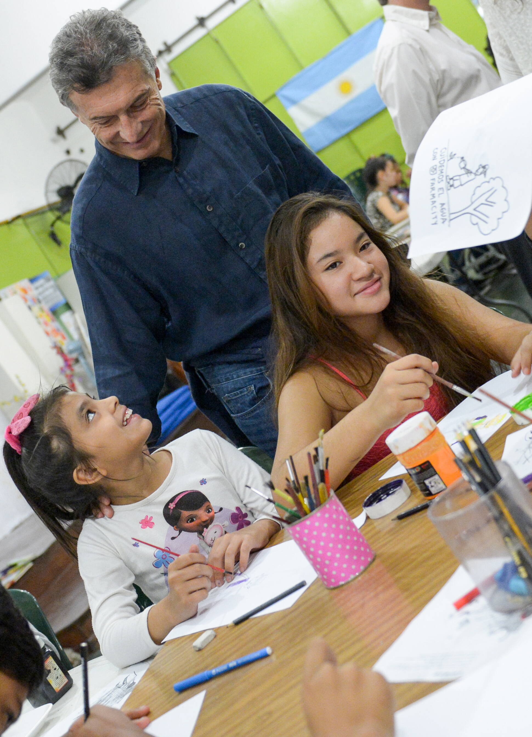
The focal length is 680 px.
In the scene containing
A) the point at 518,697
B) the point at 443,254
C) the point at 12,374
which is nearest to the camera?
the point at 518,697

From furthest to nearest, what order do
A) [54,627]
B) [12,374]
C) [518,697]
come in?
[12,374], [54,627], [518,697]

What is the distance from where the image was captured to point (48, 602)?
3.23 metres

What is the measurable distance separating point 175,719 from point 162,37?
671 cm

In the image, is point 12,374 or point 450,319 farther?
point 12,374

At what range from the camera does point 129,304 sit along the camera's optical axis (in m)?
1.78

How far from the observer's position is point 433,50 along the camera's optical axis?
2357 millimetres

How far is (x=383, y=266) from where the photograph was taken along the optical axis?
1.54 m

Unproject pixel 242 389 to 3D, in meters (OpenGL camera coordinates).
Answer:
(-0.06, -0.06, -1.84)

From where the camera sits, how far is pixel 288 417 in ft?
4.66

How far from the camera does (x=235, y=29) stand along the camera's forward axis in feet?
21.0

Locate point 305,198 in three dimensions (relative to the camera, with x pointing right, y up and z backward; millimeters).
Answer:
(94, 404, -1633)

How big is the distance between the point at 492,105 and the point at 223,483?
3.39ft

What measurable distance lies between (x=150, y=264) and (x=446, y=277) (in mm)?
3085

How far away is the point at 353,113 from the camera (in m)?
6.63

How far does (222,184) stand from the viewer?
6.00 feet

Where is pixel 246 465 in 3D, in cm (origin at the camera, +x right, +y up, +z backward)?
(-5, -24, -171)

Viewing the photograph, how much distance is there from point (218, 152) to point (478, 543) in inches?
58.4

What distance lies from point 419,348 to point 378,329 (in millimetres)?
107

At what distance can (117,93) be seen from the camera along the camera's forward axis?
1559mm

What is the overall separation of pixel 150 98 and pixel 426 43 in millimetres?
1188

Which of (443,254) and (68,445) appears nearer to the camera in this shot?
(68,445)

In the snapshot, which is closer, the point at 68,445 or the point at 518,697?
the point at 518,697
